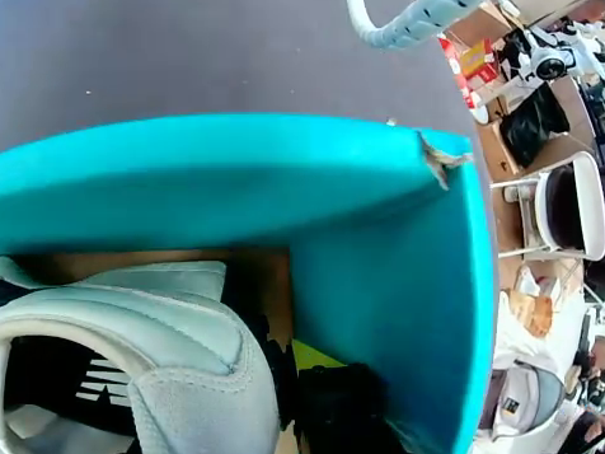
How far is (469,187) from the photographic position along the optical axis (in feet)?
0.132

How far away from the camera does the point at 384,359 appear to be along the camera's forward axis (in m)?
0.065

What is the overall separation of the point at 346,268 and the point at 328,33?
23.5 cm

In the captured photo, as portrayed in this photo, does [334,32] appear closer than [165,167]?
No

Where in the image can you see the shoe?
[117,357]

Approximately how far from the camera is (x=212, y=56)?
0.177 meters

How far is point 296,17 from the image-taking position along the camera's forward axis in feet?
0.670

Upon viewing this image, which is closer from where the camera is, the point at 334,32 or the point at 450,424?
the point at 450,424

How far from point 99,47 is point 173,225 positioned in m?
0.231

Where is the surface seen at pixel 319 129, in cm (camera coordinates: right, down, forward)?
(0.3, -1.4, 3.6)

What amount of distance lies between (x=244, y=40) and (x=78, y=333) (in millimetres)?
234

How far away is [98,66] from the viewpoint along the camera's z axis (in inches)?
5.84

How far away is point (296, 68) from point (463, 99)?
8.20 inches

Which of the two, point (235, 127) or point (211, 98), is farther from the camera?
point (211, 98)

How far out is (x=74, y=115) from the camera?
14.0 cm

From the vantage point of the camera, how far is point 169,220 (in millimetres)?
62

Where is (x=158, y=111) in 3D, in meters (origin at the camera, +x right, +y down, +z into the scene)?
(-0.101, -0.085, 0.160)

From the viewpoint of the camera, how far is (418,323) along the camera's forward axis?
5.3 cm
